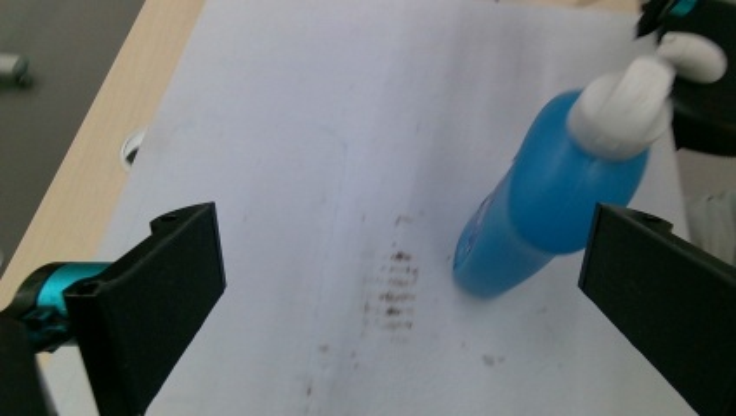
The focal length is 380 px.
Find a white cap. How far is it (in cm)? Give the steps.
Pixel: (620, 118)
Edge pixels: (608, 75), (645, 147)
Apparent size = √((645 - 608)² + (147 - 75)²) = 81 px
Real size ≈ 3.1 cm
Distance from the camera = focal length × real size / apparent size = 380 × 3.1 / 81 = 14.5 cm
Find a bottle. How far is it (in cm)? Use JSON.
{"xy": [578, 167], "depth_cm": 15.5}
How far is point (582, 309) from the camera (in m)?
0.30
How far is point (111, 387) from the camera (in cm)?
6.0
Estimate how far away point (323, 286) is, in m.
0.31
